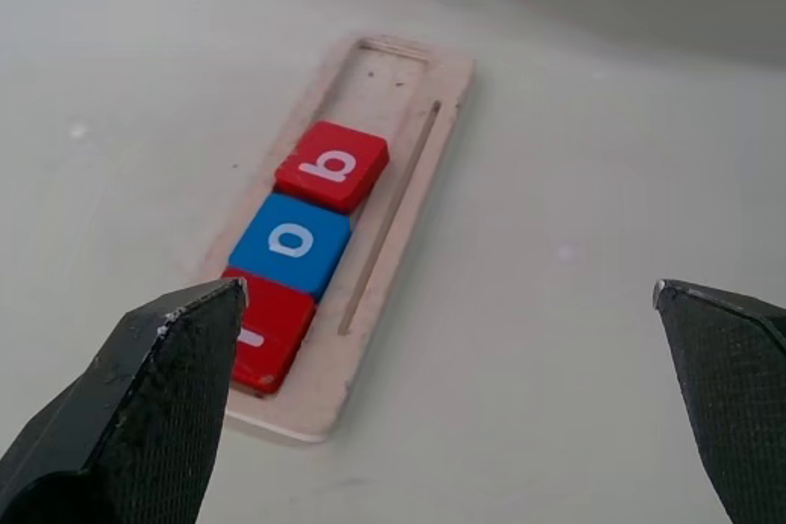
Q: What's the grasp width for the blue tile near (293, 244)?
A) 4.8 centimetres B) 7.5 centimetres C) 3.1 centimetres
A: C) 3.1 centimetres
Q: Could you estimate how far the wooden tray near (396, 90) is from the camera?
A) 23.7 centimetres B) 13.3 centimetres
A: A) 23.7 centimetres
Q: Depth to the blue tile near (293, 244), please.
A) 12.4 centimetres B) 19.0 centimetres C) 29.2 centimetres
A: B) 19.0 centimetres
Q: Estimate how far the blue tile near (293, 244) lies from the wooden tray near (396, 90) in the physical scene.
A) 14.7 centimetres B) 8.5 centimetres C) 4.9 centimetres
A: B) 8.5 centimetres
